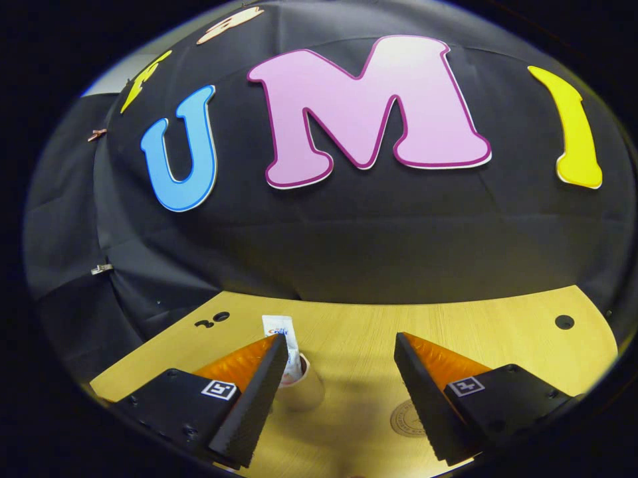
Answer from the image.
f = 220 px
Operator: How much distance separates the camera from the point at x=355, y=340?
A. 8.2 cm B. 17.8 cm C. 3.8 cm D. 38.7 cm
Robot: D
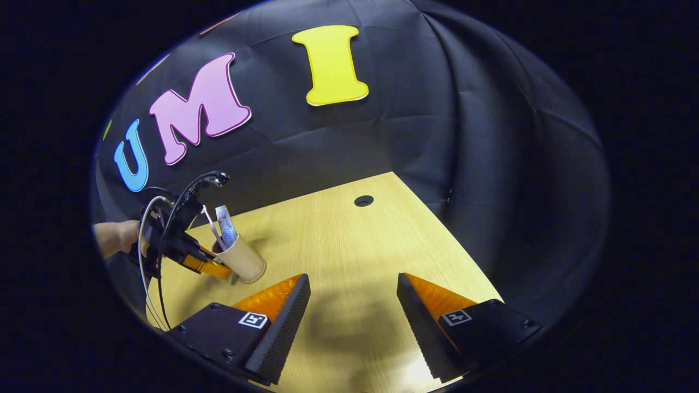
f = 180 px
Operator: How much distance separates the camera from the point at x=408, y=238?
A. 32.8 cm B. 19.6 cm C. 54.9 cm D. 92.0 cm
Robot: A
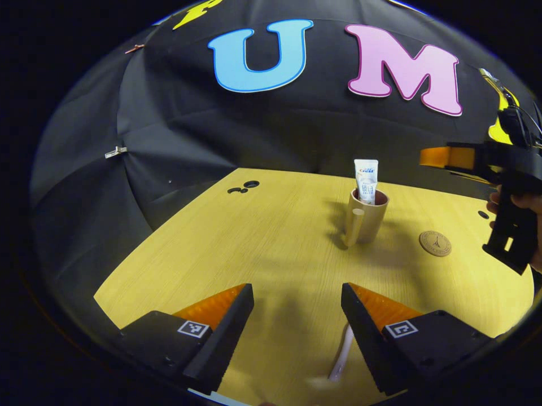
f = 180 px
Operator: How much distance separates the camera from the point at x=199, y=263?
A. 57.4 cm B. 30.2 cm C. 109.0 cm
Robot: B
